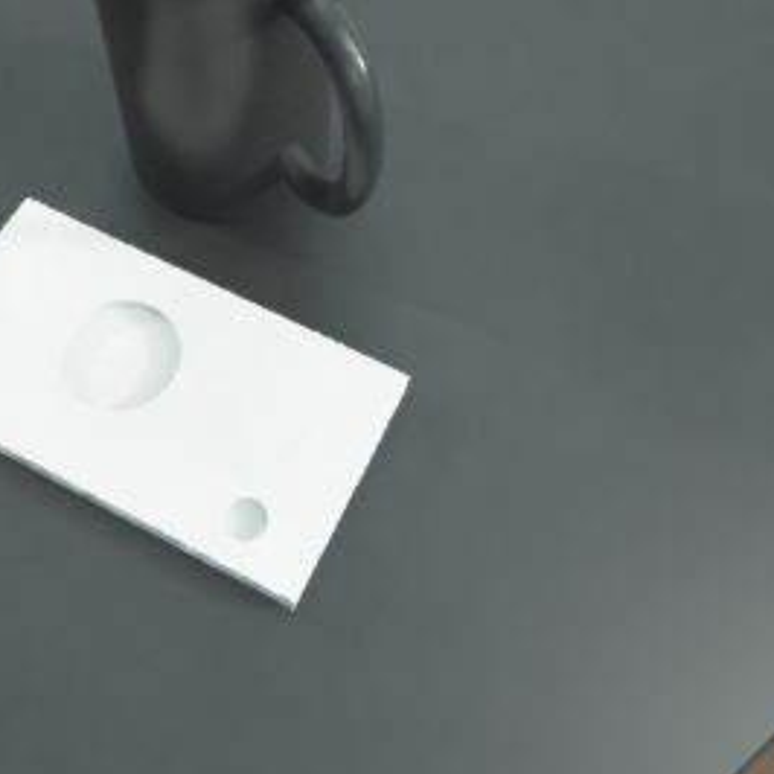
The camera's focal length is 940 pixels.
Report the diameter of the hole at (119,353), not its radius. 3.5 cm
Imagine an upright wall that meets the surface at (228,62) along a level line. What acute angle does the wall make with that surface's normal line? 90°
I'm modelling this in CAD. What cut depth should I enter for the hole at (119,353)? 0.5 cm
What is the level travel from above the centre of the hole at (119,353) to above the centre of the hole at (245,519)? 6.0 cm
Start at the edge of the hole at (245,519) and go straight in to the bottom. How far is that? 0.4 cm
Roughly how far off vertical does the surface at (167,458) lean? 90°
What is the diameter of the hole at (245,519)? 1.2 cm
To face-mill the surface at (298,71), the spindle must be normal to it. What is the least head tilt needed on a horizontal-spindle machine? 0°
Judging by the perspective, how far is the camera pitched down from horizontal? 65°
